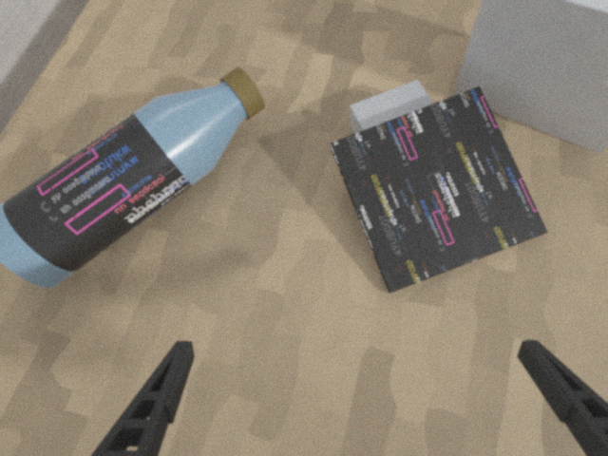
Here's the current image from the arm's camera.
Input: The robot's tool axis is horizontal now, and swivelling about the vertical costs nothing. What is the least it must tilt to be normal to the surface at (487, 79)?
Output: 0 degrees
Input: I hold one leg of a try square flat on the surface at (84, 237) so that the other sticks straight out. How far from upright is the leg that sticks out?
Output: 71 degrees
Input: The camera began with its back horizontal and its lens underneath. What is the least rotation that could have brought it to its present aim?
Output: 24 degrees
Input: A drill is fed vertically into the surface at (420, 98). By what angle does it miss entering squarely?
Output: 0 degrees
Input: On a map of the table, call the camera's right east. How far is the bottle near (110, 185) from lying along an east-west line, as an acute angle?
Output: 39 degrees
